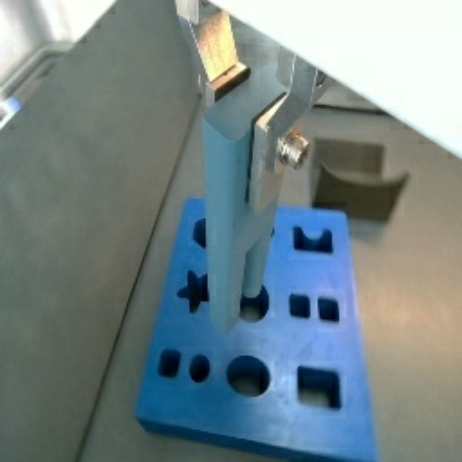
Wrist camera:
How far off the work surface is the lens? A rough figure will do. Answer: 35 cm
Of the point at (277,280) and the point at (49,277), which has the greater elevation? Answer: the point at (49,277)
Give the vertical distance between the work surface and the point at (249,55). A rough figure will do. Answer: 6 cm
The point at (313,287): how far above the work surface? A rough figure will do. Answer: 5 cm
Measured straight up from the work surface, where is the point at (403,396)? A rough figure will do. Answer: 0 cm
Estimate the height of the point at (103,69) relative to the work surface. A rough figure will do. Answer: 13 cm
